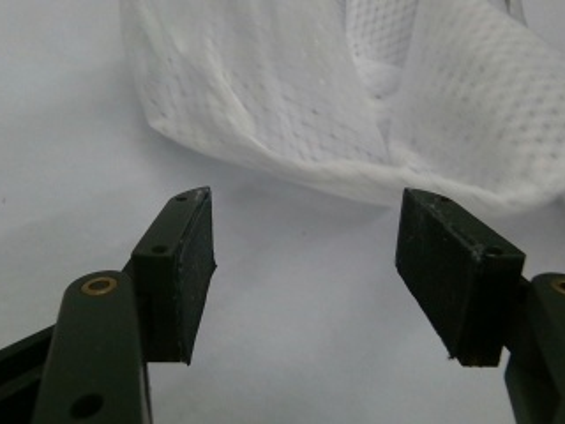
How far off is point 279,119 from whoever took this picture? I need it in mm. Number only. 178
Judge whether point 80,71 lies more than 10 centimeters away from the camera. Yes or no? Yes.
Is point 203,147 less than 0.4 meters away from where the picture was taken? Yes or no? Yes.
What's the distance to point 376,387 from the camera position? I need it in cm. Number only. 15.4
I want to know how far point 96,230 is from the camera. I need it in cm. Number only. 14.5
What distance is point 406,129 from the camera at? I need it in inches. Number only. 8.4
